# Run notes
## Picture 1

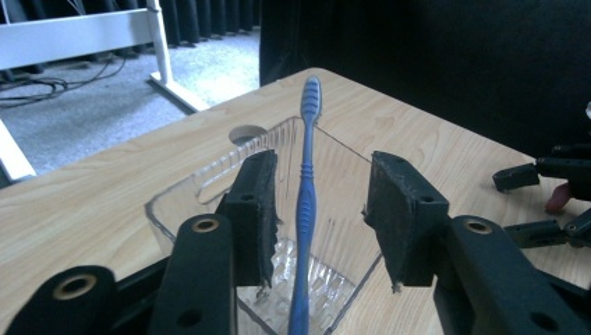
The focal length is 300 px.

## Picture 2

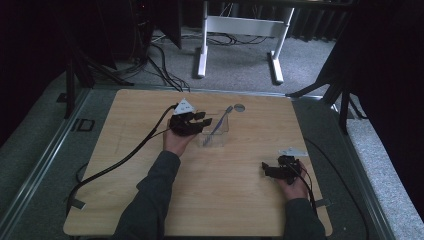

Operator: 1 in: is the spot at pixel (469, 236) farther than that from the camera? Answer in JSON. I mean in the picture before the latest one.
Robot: {"estimate": true}
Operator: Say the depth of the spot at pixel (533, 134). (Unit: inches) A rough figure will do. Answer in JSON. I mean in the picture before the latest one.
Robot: {"estimate_in": 41}
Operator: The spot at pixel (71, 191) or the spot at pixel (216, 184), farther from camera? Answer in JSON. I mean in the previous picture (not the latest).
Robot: {"estimate": "spot at pixel (71, 191)"}
